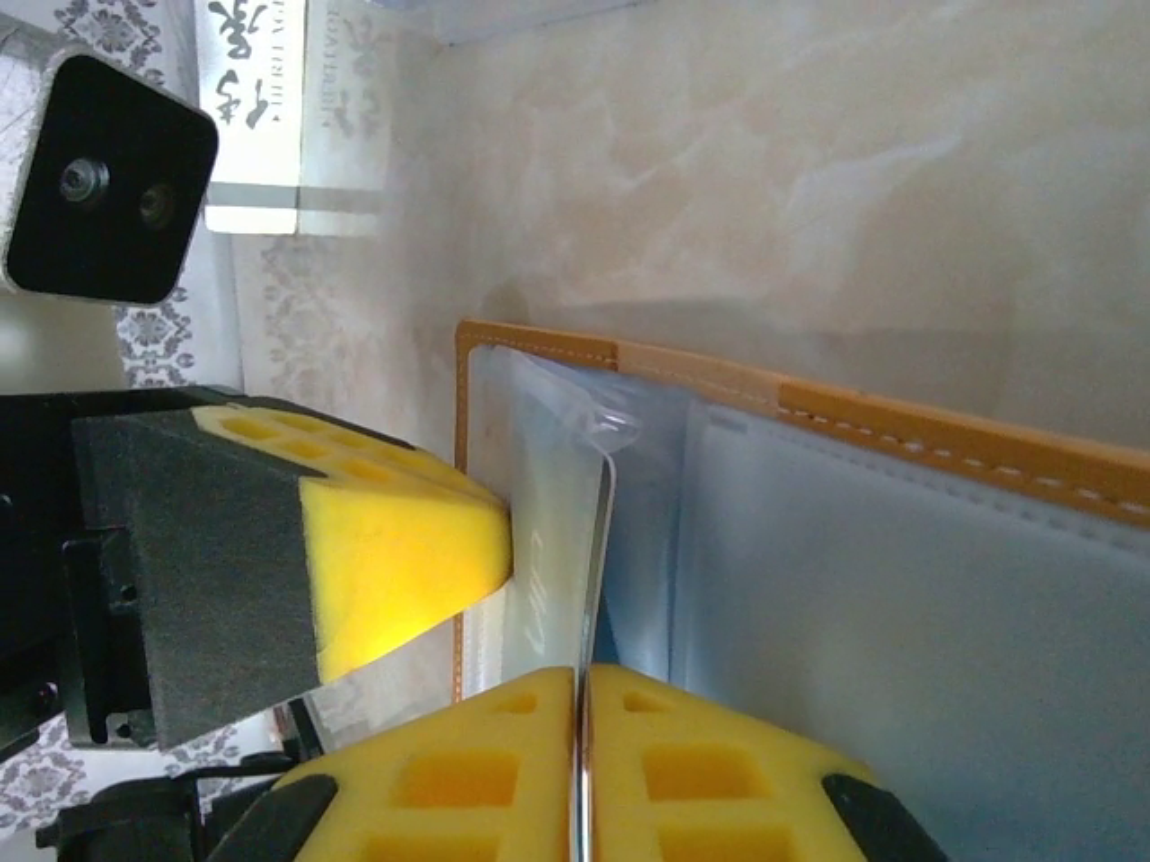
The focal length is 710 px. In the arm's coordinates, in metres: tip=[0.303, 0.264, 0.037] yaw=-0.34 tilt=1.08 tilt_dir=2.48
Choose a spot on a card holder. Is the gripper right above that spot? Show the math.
Card holder: pixel (908, 584)
Going straight down, the gripper lands at: (689, 671)
Offset right in the image ≈ 0.031 m
Offset up in the image ≈ 0.023 m
Image right, in the arm's axes = (cos(yaw), sin(yaw)) = (cos(-0.34), sin(-0.34)) = (0.943, -0.333)
Image up, in the arm's axes = (-sin(yaw), cos(yaw)) = (0.333, 0.943)
Move = offset right × image right + offset up × image up = 0.031 × (0.943, -0.333) + 0.023 × (0.333, 0.943) = (0.037, 0.011) m
Goal = tip + move = (0.303, 0.264) + (0.037, 0.011) = (0.340, 0.275) m
Distance to move = √(0.037² + 0.011²) = 0.039 m
Lined up (within 0.02 m)? 0.039 ≥ 0.02, so no
